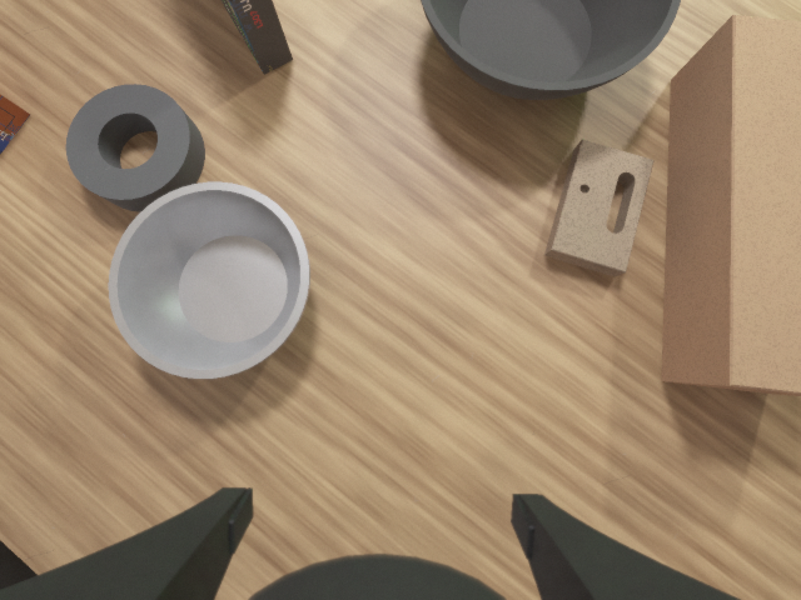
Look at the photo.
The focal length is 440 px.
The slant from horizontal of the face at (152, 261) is 63°.
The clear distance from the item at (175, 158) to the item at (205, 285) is 1.5 cm.
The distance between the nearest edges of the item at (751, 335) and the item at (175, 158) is 26.5 cm.
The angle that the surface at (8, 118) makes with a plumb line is 0°.
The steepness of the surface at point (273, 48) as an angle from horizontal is 90°.
